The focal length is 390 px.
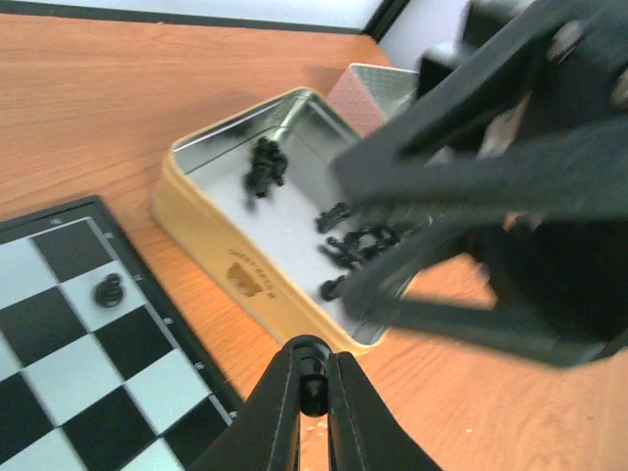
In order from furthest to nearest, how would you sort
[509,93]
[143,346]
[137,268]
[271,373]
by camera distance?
[137,268], [143,346], [509,93], [271,373]

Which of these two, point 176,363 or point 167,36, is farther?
point 167,36

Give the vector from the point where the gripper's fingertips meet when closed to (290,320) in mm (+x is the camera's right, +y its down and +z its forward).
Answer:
(-14, 19, 154)

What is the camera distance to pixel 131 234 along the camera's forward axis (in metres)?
0.255

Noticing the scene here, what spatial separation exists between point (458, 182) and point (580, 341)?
0.076 metres

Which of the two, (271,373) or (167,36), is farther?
(167,36)

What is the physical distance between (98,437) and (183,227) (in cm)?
12.7

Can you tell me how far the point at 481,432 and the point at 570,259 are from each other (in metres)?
0.259

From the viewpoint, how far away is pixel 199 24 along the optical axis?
43.7cm

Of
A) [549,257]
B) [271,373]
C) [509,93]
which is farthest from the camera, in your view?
[549,257]

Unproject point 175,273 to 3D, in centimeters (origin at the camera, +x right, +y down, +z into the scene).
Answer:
(-9.1, 2.5, 25.6)

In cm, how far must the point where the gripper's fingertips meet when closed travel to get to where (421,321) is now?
4.2

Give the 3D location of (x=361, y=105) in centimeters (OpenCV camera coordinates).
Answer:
(5.7, -14.7, 42.9)

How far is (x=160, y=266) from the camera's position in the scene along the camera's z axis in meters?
0.253

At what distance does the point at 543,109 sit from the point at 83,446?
222 mm

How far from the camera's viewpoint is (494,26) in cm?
14.6

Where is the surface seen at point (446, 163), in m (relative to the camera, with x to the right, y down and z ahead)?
(0.029, -0.016, 0.082)

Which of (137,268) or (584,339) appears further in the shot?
(137,268)

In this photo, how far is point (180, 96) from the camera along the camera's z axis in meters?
0.344

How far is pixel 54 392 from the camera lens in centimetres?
17.8

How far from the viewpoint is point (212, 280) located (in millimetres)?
268

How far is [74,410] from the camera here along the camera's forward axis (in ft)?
0.584

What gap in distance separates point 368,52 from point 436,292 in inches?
16.46

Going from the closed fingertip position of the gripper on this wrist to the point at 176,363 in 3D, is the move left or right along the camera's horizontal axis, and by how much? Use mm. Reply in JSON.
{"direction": "left", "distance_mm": 76}

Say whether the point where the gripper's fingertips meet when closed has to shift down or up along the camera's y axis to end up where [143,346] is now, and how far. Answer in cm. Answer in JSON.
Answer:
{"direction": "down", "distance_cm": 2.5}

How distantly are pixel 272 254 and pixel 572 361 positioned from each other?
21.7cm

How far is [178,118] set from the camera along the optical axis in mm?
330
